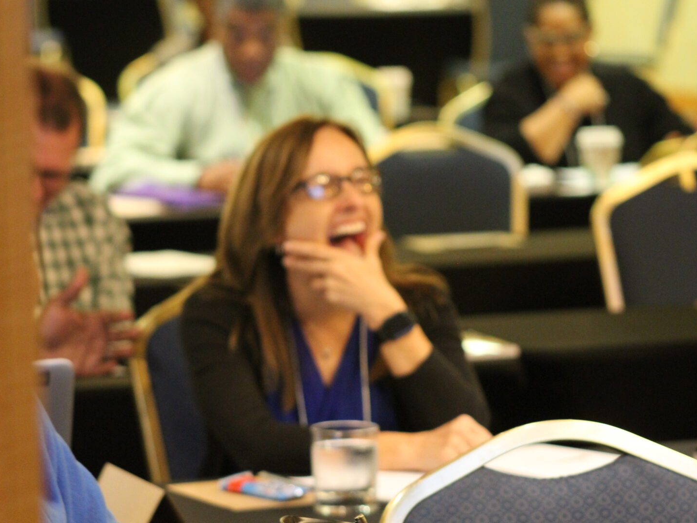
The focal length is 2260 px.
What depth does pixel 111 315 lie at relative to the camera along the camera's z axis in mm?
4212

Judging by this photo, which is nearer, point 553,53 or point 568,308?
point 568,308

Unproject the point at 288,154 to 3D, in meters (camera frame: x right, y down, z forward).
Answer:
(-0.10, -0.18, 3.72)

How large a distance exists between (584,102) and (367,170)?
17.3ft

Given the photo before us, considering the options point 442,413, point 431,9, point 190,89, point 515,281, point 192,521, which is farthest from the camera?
point 431,9

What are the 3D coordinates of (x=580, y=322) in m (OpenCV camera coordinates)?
(0.51, 0.13, 4.98)

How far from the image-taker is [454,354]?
3.78 m

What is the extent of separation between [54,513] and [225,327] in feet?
4.86

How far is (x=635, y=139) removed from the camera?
9.29 m

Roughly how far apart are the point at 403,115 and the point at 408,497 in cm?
939

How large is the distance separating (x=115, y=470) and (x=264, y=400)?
2.43 feet

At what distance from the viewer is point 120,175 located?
7.69 meters

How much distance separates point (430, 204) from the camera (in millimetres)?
7053

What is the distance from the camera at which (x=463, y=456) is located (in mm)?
1904

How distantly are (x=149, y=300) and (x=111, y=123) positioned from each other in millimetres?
5128

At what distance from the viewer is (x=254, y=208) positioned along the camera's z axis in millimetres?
3786

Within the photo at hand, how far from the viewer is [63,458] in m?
2.30

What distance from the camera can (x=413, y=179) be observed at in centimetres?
699

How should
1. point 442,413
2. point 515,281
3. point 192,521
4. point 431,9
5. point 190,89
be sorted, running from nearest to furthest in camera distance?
1. point 192,521
2. point 442,413
3. point 515,281
4. point 190,89
5. point 431,9

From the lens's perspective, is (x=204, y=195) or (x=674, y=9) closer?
(x=204, y=195)

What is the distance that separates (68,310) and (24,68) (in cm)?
373

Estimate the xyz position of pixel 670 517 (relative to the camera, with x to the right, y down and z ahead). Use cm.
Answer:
(27, 22, 193)
